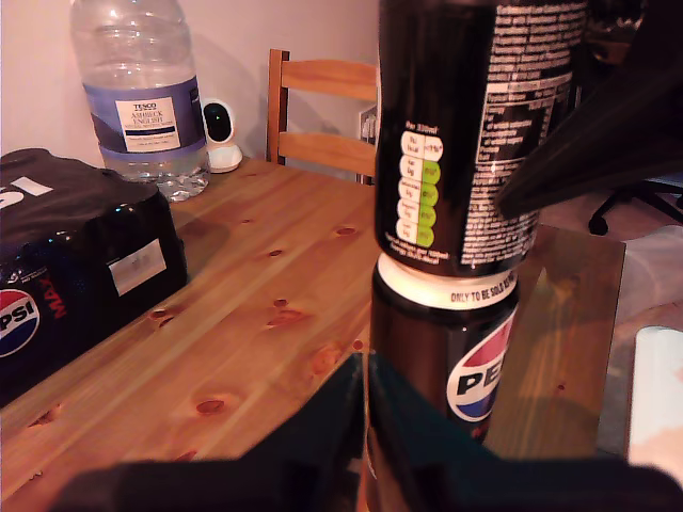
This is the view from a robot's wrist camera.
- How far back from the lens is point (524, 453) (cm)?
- It's about 38.5 centimetres away.
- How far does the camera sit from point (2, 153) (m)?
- The depth is 0.621 metres.
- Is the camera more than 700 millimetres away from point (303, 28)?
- yes
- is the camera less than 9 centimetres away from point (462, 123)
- no
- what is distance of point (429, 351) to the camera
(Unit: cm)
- Approximately 19.8 centimetres.
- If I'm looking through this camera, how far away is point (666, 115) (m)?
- 0.155 metres.
